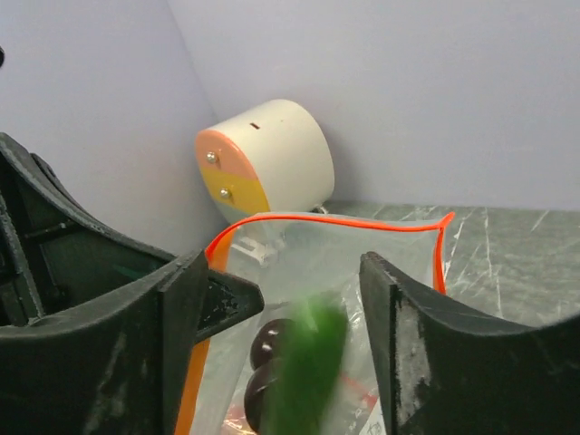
How much more distant than point (22, 197) is point (103, 169)?
(1) 515 mm
(2) 257 mm
-> (1)
How much more distant than point (82, 19) is point (161, 79)?
(1) 57 mm
(2) 128 mm
(3) 191 mm
(4) 85 mm
-> (2)
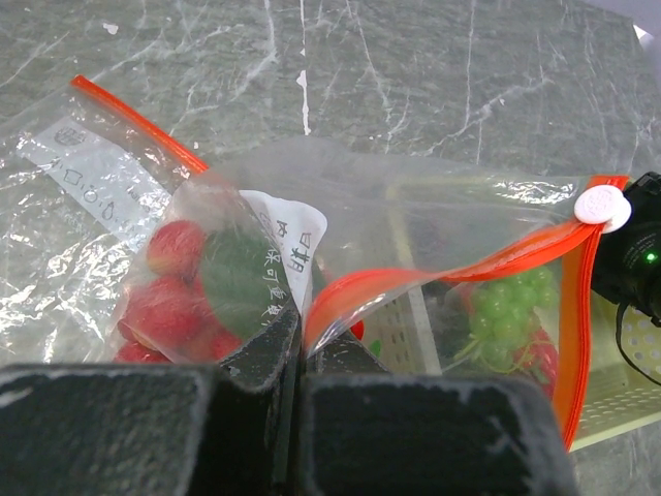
How much more distant than point (647, 364) is point (552, 136)?
(1) 57 mm
(2) 236 mm
(3) 480 mm
(4) 116 mm
-> (4)
